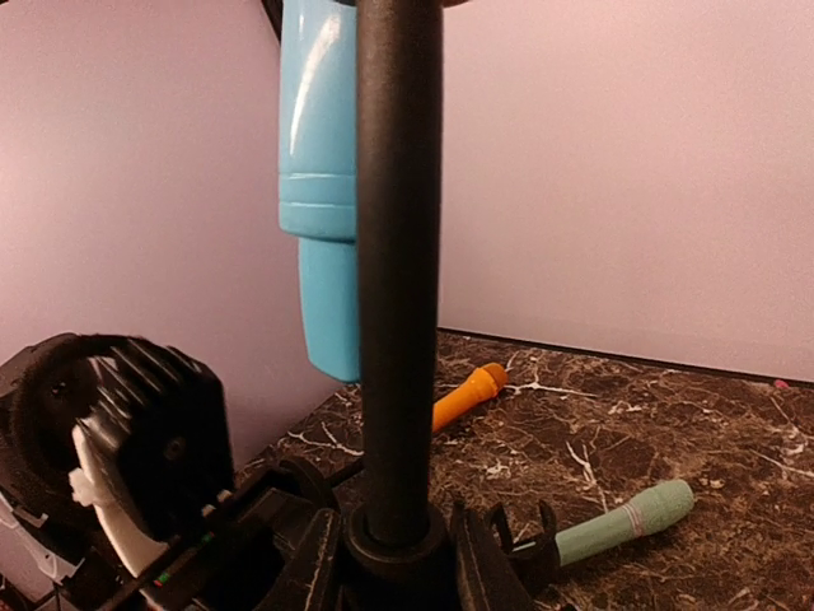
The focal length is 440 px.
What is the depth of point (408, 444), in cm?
6.8
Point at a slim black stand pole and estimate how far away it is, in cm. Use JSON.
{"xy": [400, 56], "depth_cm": 5.0}
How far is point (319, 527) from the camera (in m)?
0.083
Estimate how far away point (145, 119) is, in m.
0.598
